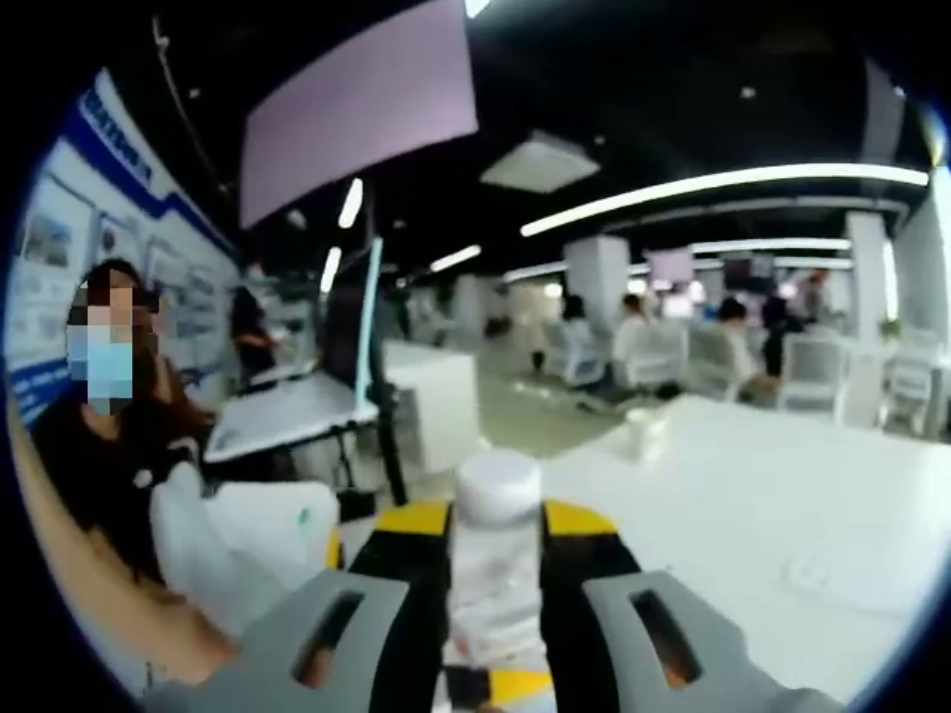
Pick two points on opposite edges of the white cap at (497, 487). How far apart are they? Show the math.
Real size ≈ 2.9 cm
Opposite edges: (456, 487), (540, 487)
Size in pixels = 540 − 456 = 84 px
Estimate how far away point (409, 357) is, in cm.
211.6
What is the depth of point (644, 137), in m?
2.222
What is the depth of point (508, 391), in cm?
399.5
